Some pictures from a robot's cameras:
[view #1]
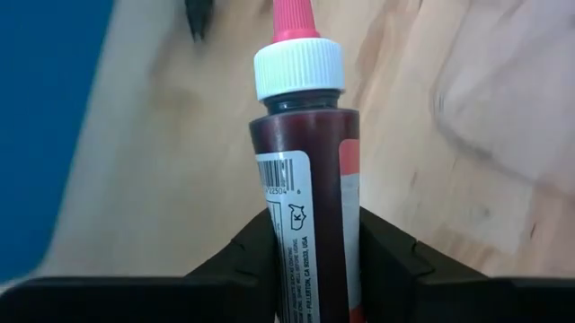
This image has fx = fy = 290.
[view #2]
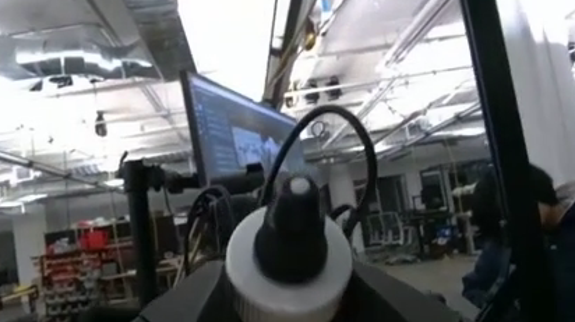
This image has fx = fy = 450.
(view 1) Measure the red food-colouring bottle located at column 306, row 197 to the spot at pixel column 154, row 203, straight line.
10.8 centimetres
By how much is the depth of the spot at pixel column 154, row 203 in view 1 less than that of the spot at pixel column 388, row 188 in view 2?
518.1 centimetres
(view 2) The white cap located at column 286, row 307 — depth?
9.4 centimetres
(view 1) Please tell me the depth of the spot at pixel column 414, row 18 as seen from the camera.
16.8 centimetres
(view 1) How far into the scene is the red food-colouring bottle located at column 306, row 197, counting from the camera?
7.5 centimetres
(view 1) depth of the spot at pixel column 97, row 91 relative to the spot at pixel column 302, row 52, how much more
8.7 centimetres
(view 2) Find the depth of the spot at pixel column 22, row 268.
469.0 centimetres
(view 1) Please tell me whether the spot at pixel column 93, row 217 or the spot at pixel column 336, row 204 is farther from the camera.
the spot at pixel column 93, row 217
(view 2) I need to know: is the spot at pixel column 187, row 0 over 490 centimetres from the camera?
no
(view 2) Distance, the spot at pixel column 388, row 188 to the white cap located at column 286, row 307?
537.1 centimetres
